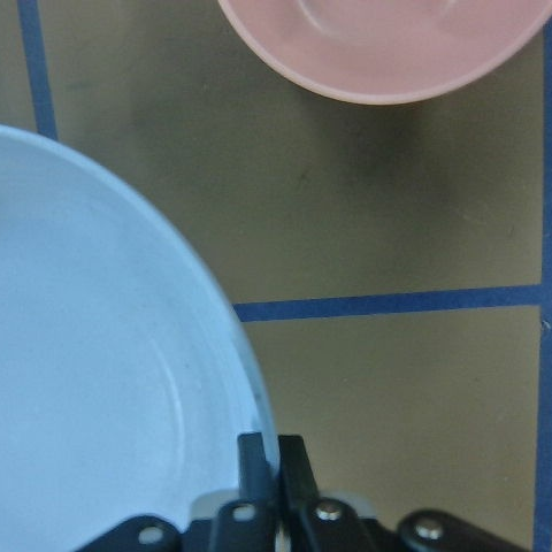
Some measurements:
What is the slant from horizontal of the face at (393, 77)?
64°
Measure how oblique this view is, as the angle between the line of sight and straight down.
12°
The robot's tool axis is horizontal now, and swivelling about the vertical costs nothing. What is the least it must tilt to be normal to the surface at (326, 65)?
29°
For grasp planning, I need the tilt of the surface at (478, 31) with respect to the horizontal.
62°
